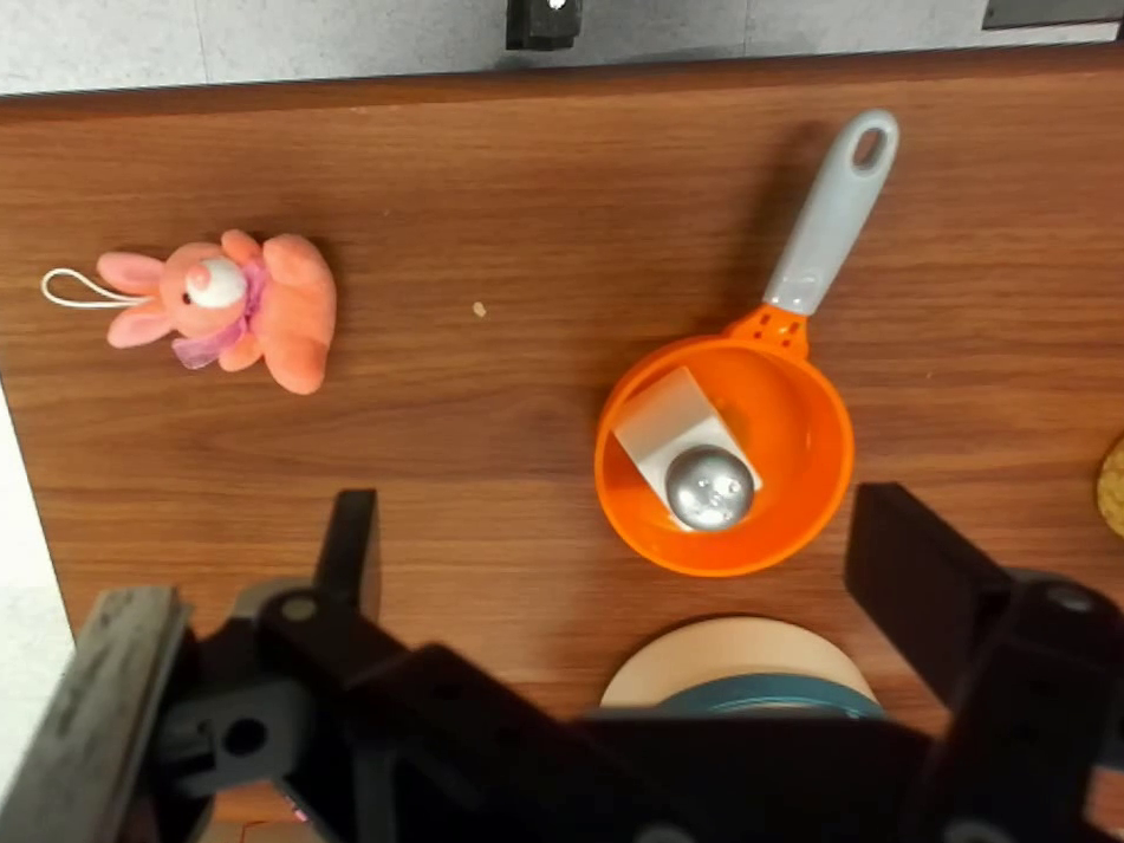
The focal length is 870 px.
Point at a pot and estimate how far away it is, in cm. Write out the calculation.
Pixel: (734, 652)
Endpoints: (623, 665), (859, 668)
Size in pixels = sqrt((859 - 623)**2 + (668 - 665)**2) = 236 px
True size ~ 9.6 cm
Distance from the camera = focal length * true size / size in pixels = 870 * 9.6 / 236 = 35.4 cm
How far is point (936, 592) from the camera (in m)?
0.133
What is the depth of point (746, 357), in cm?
30.5
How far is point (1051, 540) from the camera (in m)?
0.338
